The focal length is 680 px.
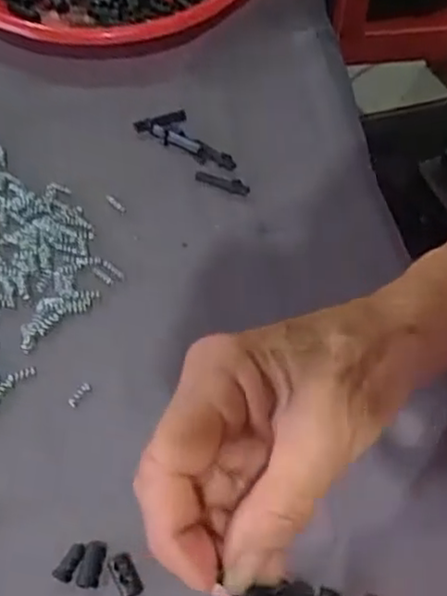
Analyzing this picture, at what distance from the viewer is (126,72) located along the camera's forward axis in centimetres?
46.8

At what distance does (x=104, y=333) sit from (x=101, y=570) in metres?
0.125

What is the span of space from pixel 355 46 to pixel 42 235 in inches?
20.35

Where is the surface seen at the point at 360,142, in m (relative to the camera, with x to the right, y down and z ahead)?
(0.091, -0.101, 0.458)

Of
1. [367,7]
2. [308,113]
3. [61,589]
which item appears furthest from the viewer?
[367,7]

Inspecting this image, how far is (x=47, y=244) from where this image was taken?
1.295 feet

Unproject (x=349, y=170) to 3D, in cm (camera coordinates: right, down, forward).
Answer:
(8.0, -8.0, 43.7)

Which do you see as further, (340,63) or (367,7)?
(367,7)

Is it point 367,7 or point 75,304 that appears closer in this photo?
point 75,304

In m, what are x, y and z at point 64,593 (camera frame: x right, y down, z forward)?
(-0.070, 0.131, 0.294)

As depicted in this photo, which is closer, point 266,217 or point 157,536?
point 157,536

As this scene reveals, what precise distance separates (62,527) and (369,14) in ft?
2.226

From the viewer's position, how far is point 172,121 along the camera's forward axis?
1.483ft

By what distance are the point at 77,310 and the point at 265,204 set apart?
0.127 metres

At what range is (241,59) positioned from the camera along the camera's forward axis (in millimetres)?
469

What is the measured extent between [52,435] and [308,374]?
0.537 feet

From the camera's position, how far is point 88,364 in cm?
35.3

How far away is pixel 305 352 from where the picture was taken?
0.225 metres

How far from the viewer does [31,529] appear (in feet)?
1.016

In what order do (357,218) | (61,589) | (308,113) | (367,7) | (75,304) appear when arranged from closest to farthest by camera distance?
(61,589)
(75,304)
(357,218)
(308,113)
(367,7)

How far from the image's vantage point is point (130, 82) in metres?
0.468

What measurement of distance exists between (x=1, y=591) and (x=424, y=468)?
200 millimetres

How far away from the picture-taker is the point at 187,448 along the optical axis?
0.697 ft
